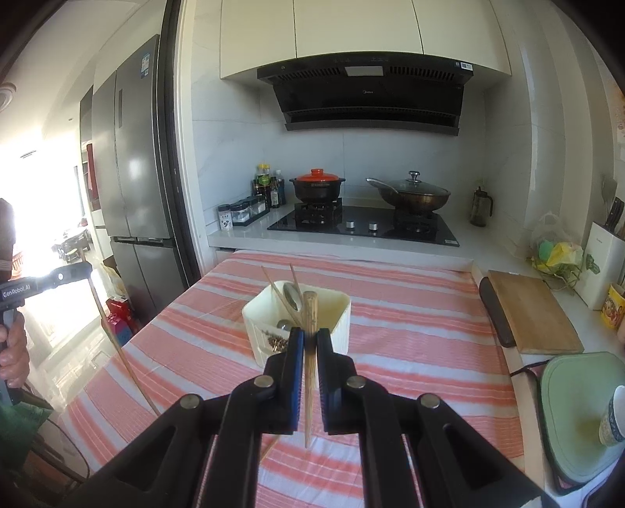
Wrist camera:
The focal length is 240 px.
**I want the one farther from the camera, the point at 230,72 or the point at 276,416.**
The point at 230,72

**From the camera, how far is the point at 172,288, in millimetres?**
Around 1150 mm

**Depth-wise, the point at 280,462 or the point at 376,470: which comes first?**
The point at 376,470

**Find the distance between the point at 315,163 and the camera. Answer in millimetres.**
Around 1250 mm

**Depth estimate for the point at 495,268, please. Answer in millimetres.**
Around 592 mm

